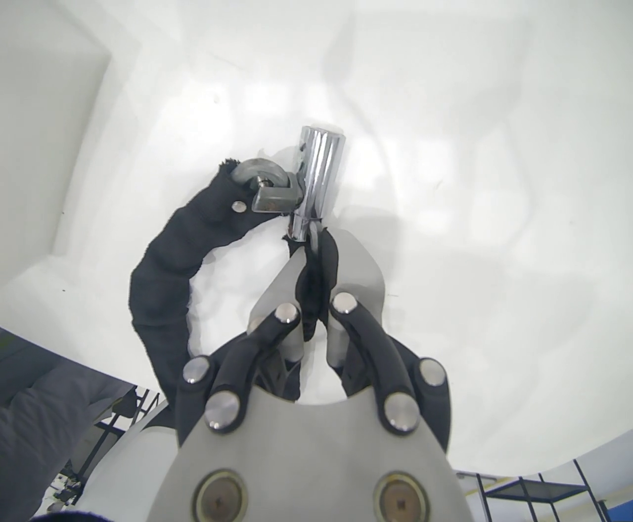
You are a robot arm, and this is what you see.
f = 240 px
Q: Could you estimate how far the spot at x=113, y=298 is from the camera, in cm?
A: 17.4 cm.
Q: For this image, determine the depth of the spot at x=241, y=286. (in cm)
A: I'd say 15.1 cm.
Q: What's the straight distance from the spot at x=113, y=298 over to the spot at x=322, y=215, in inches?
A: 7.0 in
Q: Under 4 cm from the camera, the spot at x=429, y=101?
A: no
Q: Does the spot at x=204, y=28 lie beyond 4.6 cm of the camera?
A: yes
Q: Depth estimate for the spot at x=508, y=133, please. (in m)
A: Estimated at 0.090 m.
